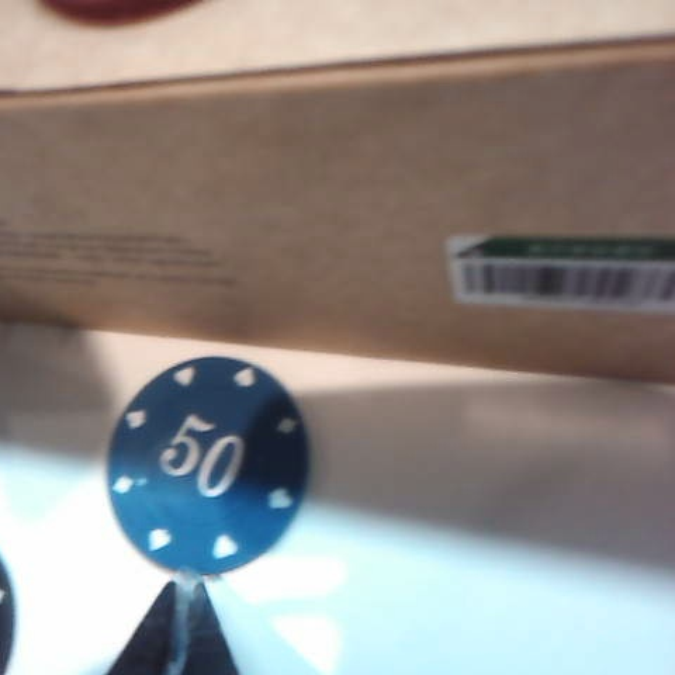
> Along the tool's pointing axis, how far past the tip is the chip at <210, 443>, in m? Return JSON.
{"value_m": 0.025}
